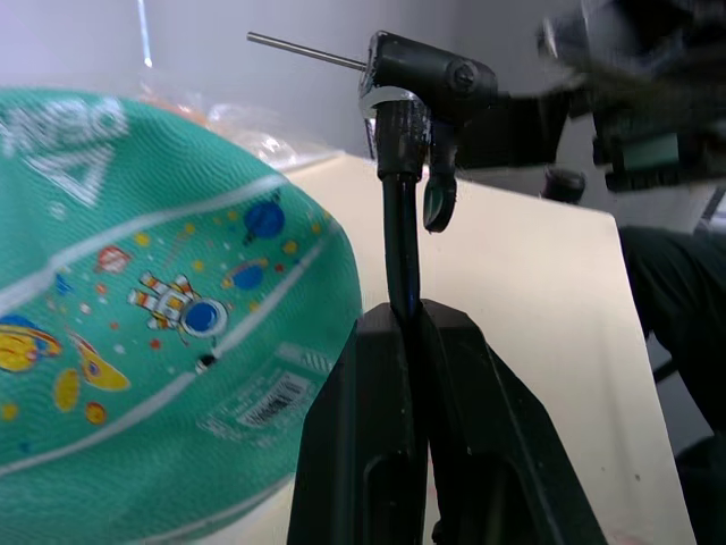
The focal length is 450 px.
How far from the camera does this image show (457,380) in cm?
6.5

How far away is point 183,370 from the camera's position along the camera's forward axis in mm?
143

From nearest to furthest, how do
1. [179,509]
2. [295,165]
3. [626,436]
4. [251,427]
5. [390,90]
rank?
[390,90], [179,509], [251,427], [626,436], [295,165]

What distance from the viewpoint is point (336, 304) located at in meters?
0.181

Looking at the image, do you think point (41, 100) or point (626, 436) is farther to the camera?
point (626, 436)

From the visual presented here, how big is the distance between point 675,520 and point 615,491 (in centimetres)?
2.7

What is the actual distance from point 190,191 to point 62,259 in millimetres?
44

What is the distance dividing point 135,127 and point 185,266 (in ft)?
0.150

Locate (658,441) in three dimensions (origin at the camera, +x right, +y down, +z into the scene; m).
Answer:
(0.173, 0.099, 0.259)

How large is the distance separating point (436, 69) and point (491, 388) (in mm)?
72

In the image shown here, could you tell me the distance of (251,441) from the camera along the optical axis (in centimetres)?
14.4

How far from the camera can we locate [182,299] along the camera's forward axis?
0.150 m

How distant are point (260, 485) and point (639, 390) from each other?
266 millimetres

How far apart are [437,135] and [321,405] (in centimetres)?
6.9

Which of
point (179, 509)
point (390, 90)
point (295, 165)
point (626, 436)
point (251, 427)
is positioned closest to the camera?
point (390, 90)

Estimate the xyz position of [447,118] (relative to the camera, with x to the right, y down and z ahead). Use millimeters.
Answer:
(20, -36, 104)

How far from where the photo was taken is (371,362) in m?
0.069

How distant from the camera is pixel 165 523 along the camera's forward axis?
119mm

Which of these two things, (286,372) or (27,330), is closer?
(27,330)

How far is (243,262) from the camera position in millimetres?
163

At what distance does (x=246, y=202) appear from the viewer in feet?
0.531

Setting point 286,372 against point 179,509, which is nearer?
point 179,509

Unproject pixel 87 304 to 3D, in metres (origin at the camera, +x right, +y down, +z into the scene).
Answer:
(-0.079, 0.009, 0.128)
